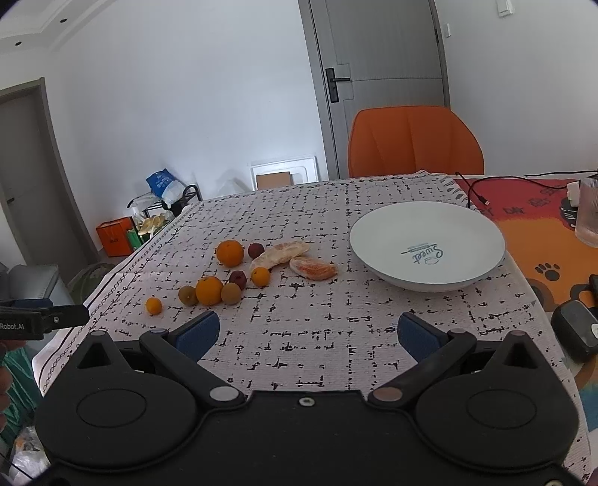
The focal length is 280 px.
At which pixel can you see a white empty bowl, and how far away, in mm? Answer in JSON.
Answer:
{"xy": [374, 239], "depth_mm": 380}

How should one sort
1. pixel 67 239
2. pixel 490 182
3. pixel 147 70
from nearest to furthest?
pixel 490 182 < pixel 147 70 < pixel 67 239

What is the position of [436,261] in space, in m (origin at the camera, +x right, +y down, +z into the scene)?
(0.165, 0.018, 0.331)

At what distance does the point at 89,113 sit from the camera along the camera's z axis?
1.70 meters

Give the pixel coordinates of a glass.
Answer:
(590,212)

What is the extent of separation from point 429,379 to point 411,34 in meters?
1.97

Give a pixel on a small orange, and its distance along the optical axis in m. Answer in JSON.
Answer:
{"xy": [154, 306], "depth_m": 0.332}

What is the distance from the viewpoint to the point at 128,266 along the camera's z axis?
1.560 ft

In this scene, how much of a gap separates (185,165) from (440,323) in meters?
2.12

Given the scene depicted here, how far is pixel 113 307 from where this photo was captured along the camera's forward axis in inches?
14.35

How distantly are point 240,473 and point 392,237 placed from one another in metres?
0.38

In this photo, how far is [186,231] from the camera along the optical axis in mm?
571

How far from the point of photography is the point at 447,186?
53.1 cm

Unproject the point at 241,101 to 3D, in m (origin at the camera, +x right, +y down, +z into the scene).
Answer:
(-0.448, -0.985, 1.672)

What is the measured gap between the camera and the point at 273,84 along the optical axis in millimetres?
1595

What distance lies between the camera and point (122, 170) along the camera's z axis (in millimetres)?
1989

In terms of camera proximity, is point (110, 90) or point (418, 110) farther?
point (110, 90)

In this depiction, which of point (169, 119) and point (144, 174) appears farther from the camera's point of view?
point (144, 174)

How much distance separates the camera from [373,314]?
28.4cm

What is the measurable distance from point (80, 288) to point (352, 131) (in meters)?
2.48
